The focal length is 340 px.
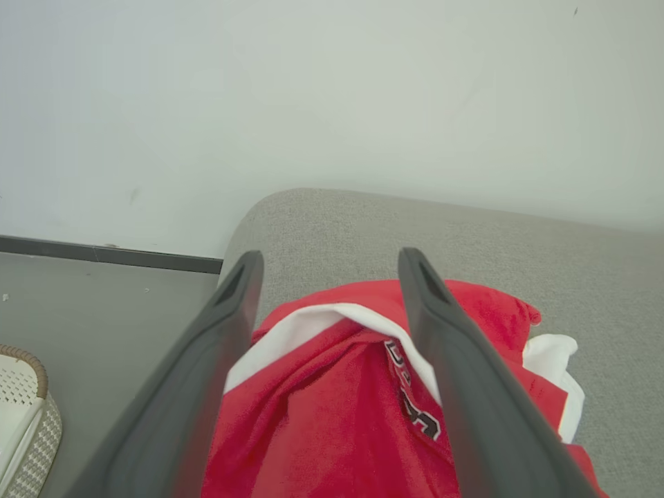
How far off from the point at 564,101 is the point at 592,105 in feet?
0.119

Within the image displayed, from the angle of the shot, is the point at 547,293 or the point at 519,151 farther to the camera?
the point at 519,151

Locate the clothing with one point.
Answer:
(326, 415)

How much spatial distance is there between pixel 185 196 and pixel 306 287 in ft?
1.200

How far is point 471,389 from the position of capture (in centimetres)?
6.5

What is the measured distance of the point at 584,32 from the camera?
0.369 metres

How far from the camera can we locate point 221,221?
23.05 inches

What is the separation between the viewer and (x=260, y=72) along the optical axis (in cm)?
41.1

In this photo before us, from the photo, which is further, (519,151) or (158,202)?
(158,202)

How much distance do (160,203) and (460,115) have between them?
0.475 metres

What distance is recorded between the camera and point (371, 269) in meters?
0.294

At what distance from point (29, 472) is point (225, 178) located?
42.9 centimetres

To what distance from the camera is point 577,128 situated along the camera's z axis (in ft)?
1.487

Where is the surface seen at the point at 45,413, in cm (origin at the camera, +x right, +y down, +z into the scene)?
(-31.8, 18.4, 35.2)

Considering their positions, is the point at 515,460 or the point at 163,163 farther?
the point at 163,163

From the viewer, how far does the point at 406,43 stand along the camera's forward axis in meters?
0.388

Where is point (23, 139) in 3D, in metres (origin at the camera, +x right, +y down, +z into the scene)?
(-0.458, -0.164, 0.468)

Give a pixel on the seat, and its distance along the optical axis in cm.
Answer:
(629, 298), 33.5 cm

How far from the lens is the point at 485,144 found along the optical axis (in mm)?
480
